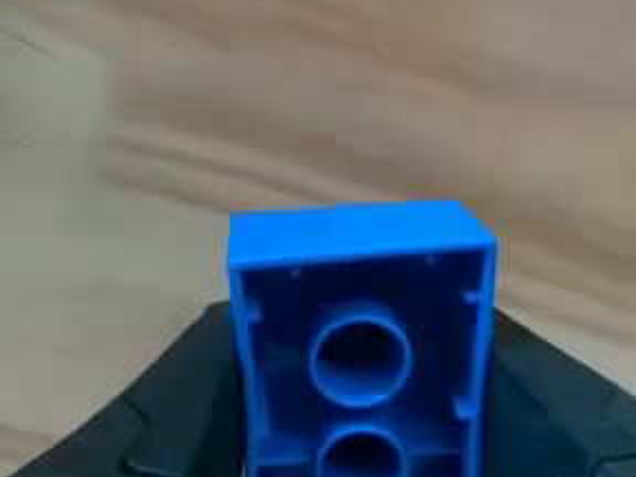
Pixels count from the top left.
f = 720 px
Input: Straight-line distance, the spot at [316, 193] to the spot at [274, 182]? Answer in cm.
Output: approx. 0.8 cm
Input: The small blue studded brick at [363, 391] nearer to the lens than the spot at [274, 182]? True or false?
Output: true
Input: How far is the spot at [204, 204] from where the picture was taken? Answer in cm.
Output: approx. 12.9 cm
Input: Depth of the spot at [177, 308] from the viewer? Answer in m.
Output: approx. 0.134 m
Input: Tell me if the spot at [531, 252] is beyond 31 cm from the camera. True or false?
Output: false
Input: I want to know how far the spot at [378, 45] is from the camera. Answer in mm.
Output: approx. 121 mm
